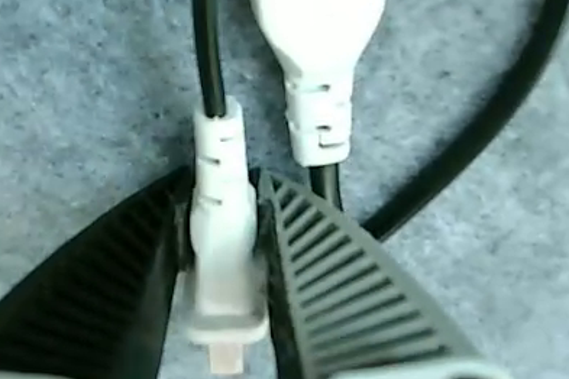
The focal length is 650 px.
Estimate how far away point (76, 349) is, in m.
0.09
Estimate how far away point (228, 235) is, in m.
0.12
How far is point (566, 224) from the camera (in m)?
0.14
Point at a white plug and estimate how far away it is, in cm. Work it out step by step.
Location: (228, 308)
Edge pixels: (190, 235), (255, 235)
Apparent span = 255 - 190 = 65 px
Real span: about 1.2 cm
Depth = focal length * real span / apparent span = 650 * 1.2 / 65 = 12.0 cm
